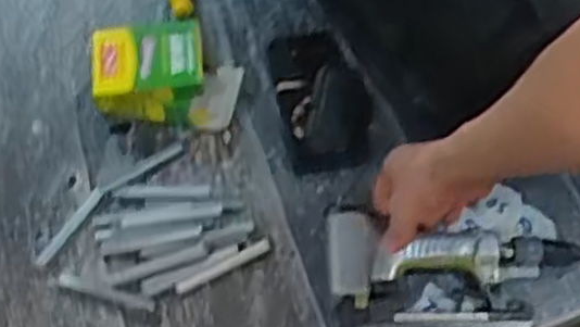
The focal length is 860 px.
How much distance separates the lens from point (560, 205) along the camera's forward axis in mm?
886

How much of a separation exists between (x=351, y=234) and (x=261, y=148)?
0.151 metres

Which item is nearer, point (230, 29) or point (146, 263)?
point (146, 263)

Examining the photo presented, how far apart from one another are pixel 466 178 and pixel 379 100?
250 millimetres

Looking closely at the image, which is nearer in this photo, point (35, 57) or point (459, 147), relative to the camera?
point (459, 147)

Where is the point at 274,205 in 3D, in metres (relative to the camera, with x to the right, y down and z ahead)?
(-0.016, 0.043, 0.885)

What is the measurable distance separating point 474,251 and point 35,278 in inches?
17.08

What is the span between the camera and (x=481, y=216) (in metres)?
0.888

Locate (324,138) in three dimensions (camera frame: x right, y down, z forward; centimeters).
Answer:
(3.6, -2.6, 91.3)

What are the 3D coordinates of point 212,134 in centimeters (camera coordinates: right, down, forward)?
(-8.2, -3.1, 91.6)

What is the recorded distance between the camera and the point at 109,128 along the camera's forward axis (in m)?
0.918

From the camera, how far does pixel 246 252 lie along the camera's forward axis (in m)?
0.860

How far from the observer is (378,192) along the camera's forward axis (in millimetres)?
828

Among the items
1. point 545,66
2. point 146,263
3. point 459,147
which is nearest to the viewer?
point 545,66

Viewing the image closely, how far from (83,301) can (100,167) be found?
14.2 cm

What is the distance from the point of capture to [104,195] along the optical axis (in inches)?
34.22

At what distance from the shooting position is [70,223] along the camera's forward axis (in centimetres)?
87.2

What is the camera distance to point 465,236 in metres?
0.846

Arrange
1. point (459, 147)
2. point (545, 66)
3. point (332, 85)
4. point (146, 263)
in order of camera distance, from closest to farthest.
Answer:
point (545, 66) → point (459, 147) → point (146, 263) → point (332, 85)

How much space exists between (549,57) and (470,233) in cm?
32.5

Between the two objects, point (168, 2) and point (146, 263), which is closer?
point (146, 263)

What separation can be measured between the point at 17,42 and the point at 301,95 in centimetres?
32.2

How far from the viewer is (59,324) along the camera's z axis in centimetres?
83.2
